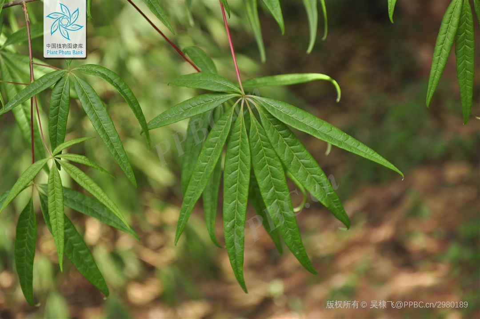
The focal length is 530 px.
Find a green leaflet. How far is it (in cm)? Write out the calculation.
Pixel: (236, 195)
Endpoints: (242, 107), (243, 290)
Span in the image = sqrt((243 - 242)^2 + (290 - 107)^2) = 183 px
True span ≈ 11.1 cm
Distance from the camera = focal length * true span / span in the image = 530 * 11.1 / 183 = 32.1 cm
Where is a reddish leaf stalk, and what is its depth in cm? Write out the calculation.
Pixel: (46, 65)
Endpoints: (31, 62), (61, 69)
Span in the image = sqrt((61 - 31)^2 + (69 - 62)^2) = 31 px
True span ≈ 1.8 cm
Distance from the camera = focal length * true span / span in the image = 530 * 1.8 / 31 = 30.8 cm
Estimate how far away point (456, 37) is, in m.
0.34
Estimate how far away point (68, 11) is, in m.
0.34
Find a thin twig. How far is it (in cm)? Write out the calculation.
Pixel: (41, 125)
Endpoints: (34, 95), (50, 155)
Span in the image = sqrt((50 - 34)^2 + (155 - 95)^2) = 62 px
True span ≈ 3.9 cm
Distance from the camera = focal length * true span / span in the image = 530 * 3.9 / 62 = 33.3 cm
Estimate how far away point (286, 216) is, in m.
0.32
